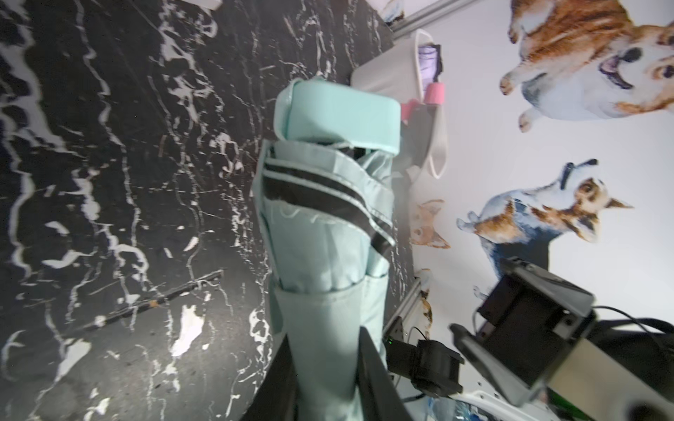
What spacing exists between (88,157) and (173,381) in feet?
0.602

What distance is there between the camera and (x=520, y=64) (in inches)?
22.36

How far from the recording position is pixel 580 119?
1.723 feet

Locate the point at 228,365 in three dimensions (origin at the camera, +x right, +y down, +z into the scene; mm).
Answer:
(-106, 156, 245)

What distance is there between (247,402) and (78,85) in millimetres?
312

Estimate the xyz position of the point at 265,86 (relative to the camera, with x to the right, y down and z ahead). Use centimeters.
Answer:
(-8.1, -14.1, 29.8)

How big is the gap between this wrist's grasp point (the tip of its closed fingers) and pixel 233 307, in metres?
0.195

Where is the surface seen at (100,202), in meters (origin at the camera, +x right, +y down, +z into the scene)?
(-0.168, -0.002, 0.172)

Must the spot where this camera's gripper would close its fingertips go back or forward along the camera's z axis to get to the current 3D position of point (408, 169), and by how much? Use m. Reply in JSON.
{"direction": "forward", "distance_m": 0.114}

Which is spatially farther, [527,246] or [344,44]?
[527,246]

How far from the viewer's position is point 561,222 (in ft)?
1.850

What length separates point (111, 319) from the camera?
0.174 metres

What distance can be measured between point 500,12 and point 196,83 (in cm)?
72.8

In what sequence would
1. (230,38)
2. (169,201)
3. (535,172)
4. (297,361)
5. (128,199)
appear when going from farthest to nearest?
(535,172)
(230,38)
(169,201)
(128,199)
(297,361)

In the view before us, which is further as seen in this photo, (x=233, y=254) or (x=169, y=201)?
(x=233, y=254)

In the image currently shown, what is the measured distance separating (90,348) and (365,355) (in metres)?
0.206

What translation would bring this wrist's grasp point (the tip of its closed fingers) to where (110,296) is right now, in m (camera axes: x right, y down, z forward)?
(-0.163, 0.013, 0.079)

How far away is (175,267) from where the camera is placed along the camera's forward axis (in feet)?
0.688

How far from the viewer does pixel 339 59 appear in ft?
1.426

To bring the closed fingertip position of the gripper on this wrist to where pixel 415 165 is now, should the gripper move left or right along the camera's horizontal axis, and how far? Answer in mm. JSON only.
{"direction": "right", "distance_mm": 74}

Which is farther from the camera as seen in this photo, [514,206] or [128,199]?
[514,206]

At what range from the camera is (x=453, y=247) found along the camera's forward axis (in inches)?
27.95

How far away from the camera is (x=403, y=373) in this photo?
48.5 centimetres

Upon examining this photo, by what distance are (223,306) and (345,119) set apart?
24.1 cm

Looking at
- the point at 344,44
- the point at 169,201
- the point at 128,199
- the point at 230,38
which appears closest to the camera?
the point at 128,199

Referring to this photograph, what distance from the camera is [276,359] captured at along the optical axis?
0.244 feet

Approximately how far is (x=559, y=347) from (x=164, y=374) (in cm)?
32.3
